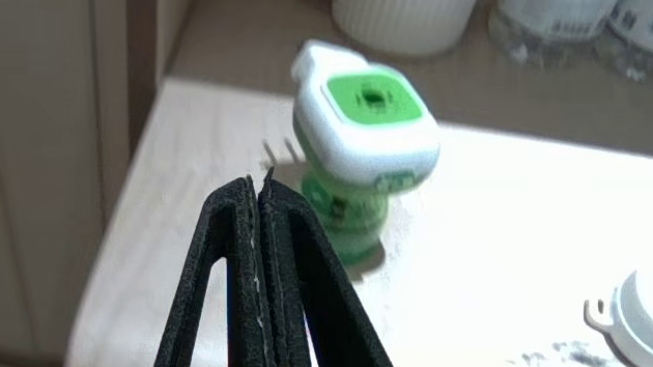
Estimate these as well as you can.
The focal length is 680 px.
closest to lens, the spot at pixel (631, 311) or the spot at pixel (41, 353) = The spot at pixel (631, 311)
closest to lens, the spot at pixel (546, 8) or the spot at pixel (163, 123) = The spot at pixel (163, 123)
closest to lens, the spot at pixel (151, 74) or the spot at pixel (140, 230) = The spot at pixel (140, 230)
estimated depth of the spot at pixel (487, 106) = 17.5 inches
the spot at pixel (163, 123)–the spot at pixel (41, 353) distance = 31.6 inches
